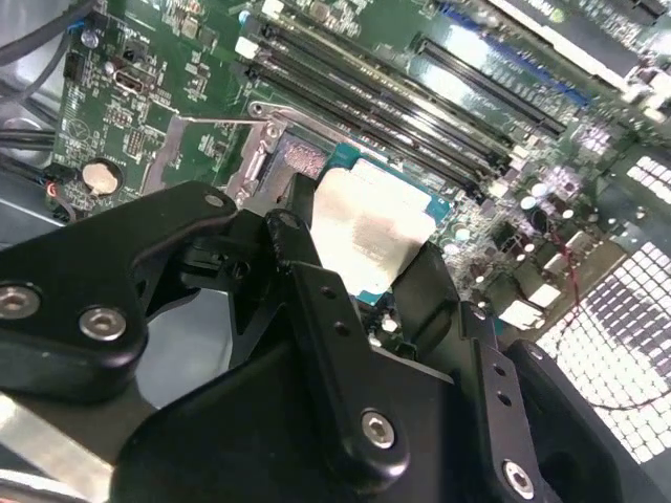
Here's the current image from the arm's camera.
* **direct distance the point at 243,311–the cpu at 369,236:** 0.054 m
* **Distance (the point at 437,385, the point at 355,162):** 0.074 m
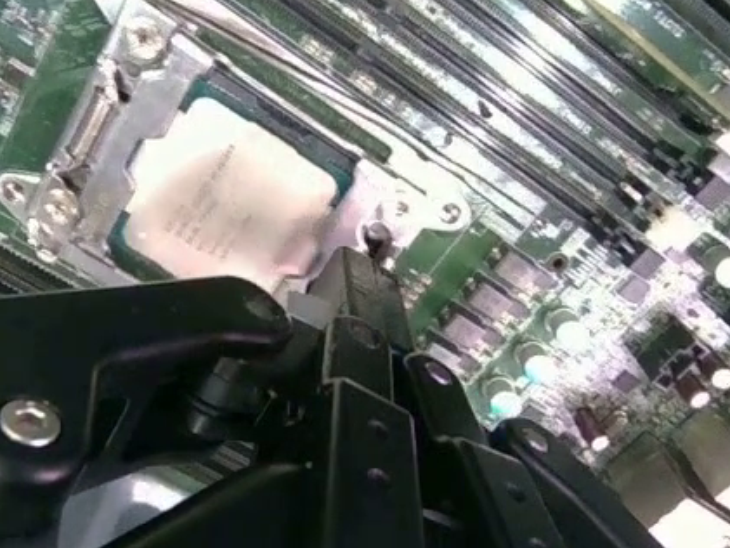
* **direct distance the point at 28,35–the point at 181,432:** 0.107 m
* **Distance (the point at 514,210, the point at 104,111):** 0.102 m
